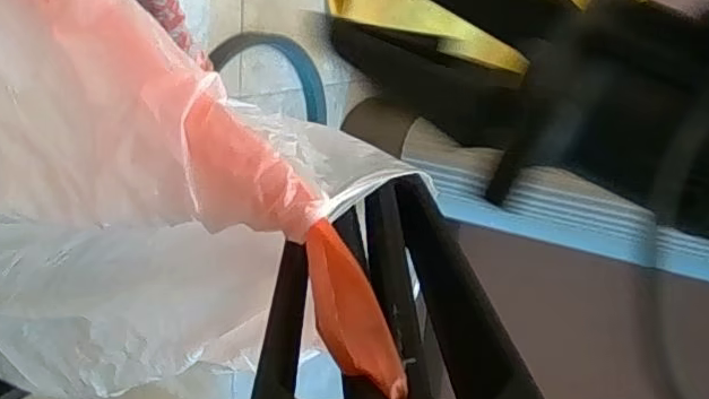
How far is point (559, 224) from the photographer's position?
3.074ft

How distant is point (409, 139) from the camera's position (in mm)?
978

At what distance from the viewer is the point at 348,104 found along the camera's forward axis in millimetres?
994

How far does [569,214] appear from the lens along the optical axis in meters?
0.919

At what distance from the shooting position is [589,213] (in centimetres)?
90.0
